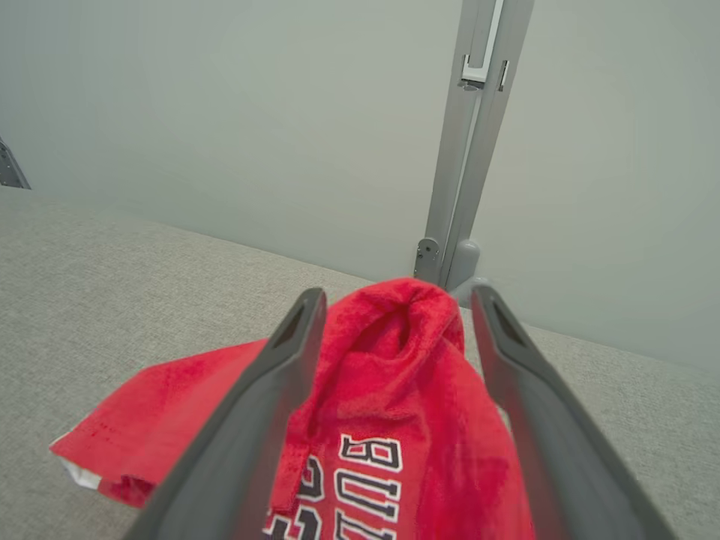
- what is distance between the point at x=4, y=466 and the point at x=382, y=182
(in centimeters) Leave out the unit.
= 49.8
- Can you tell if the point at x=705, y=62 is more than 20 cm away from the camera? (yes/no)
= Yes.
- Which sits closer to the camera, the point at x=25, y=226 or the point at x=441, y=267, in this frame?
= point at x=25, y=226
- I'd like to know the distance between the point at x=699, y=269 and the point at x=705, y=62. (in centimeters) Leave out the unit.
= 27.7
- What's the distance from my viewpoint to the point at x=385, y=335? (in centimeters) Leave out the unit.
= 17.8
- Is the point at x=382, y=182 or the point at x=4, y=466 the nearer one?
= point at x=4, y=466
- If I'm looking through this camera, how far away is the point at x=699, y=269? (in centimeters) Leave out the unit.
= 48.1
